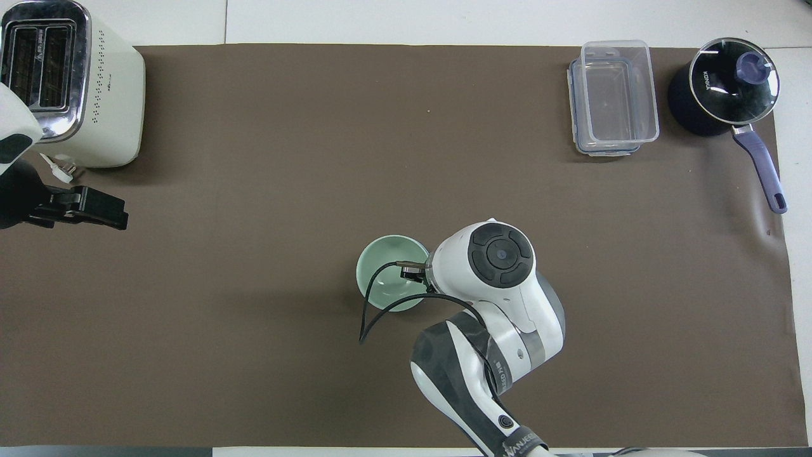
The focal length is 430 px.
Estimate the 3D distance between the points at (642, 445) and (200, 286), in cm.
89.1
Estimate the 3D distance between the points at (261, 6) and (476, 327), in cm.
82.2
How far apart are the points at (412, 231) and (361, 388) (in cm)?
31.4
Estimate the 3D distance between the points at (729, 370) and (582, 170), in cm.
46.6
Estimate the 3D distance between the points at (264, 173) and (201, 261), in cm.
21.1
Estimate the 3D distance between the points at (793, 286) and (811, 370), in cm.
15.7
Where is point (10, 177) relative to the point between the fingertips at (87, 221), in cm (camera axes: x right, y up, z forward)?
3.4, 3.7, -14.2
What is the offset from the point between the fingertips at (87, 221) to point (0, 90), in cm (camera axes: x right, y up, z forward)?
5.2, 10.6, -17.0
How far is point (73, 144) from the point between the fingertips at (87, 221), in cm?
29.2
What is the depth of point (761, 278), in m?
0.845
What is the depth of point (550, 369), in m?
0.826
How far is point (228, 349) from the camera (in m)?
0.829
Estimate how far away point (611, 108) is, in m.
0.883
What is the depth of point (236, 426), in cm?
81.5
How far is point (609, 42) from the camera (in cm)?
90.1
